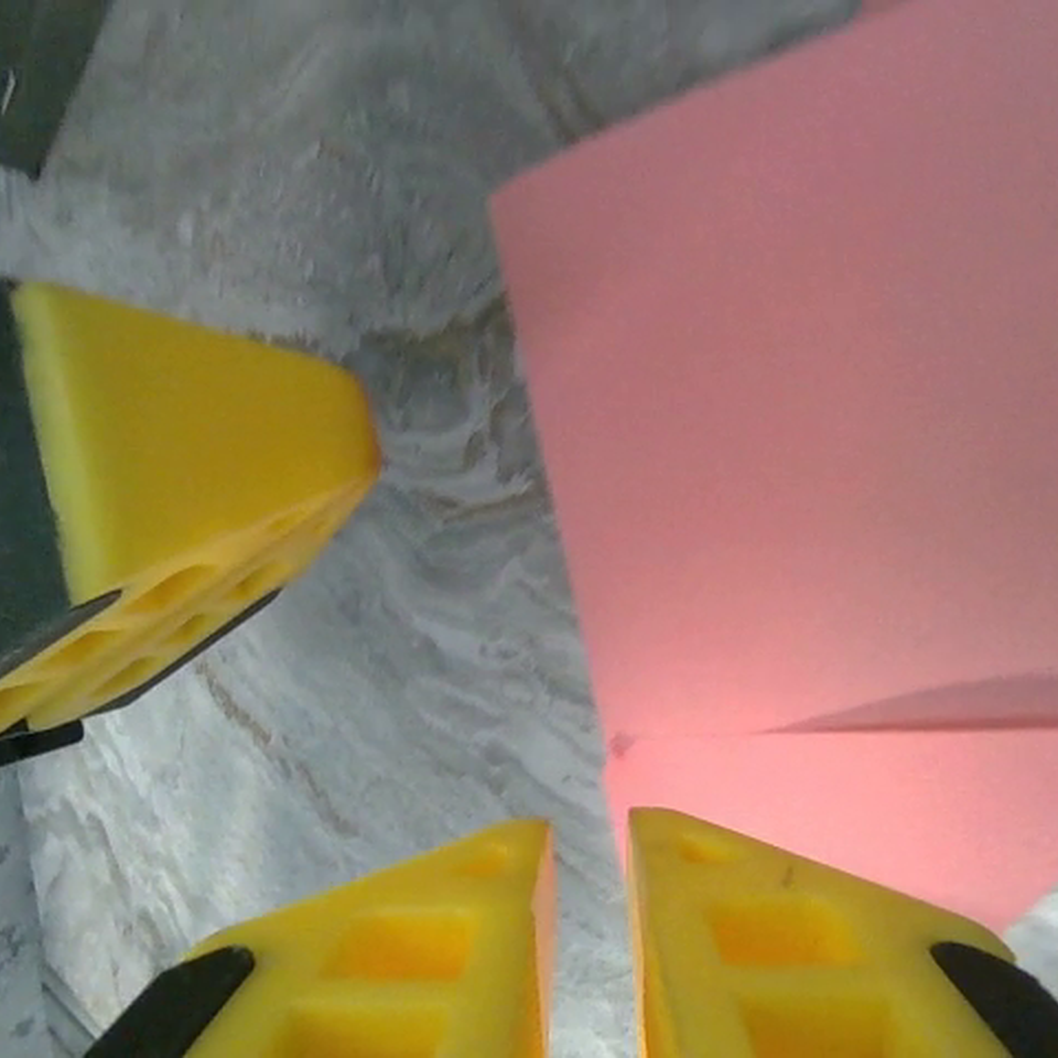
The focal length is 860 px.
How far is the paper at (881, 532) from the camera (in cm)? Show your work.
Real span: about 13.3 cm
Endpoints: (811, 46), (934, 892)
Span in the image = sqrt((934 - 811)^2 + (892 - 46)^2) = 855 px
Distance = focal length * real span / span in the image = 860 * 13.3 / 855 = 13.4 cm
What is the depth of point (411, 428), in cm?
21.4
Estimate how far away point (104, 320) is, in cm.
9.1
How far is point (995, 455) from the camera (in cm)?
12.0
